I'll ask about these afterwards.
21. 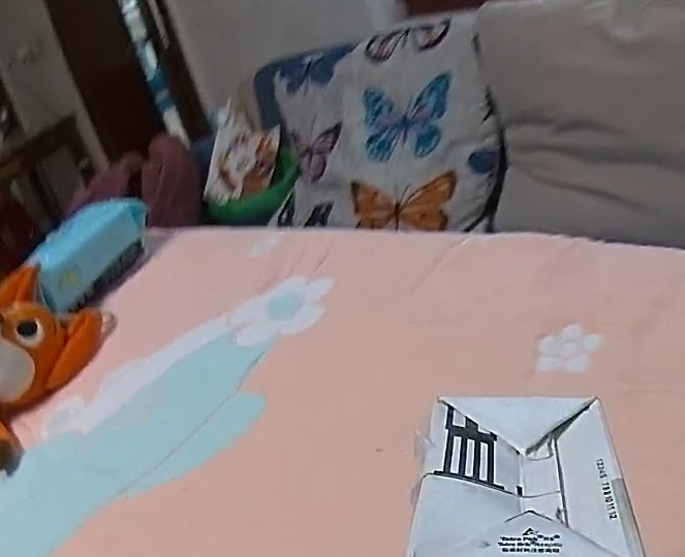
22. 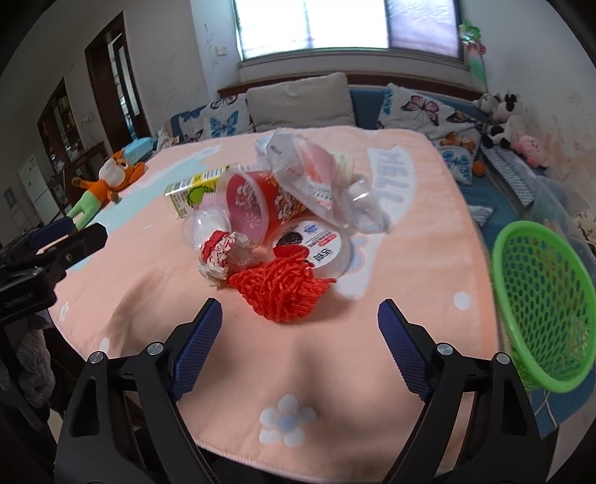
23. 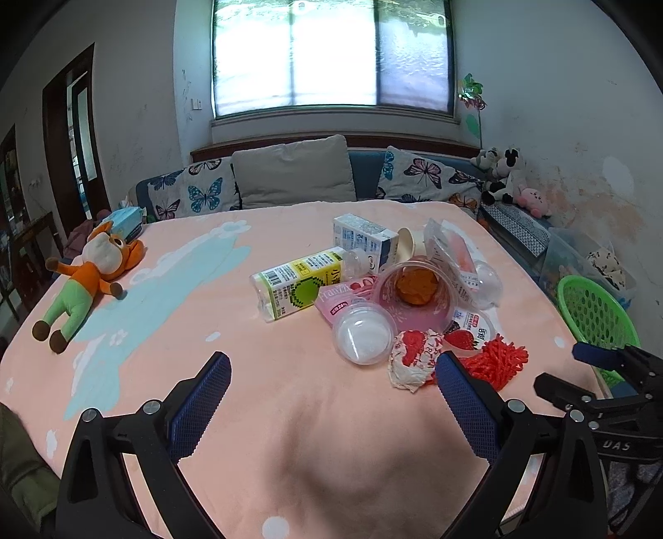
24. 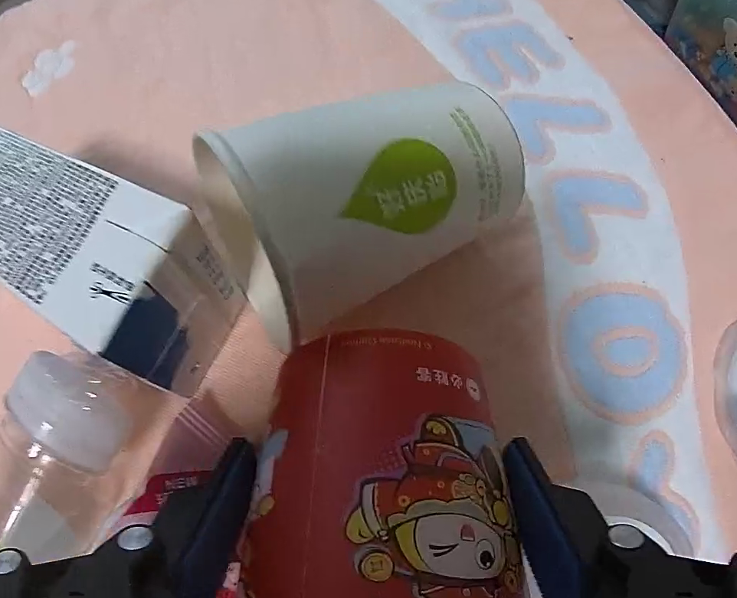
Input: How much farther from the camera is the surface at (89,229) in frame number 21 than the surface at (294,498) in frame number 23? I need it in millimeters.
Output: 588
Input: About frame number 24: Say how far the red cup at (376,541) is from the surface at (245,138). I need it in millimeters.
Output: 89
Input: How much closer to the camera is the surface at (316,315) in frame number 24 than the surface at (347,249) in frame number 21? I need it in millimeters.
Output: 490
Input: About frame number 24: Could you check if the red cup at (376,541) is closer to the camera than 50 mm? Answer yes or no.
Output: no
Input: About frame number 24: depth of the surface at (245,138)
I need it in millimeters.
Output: 102
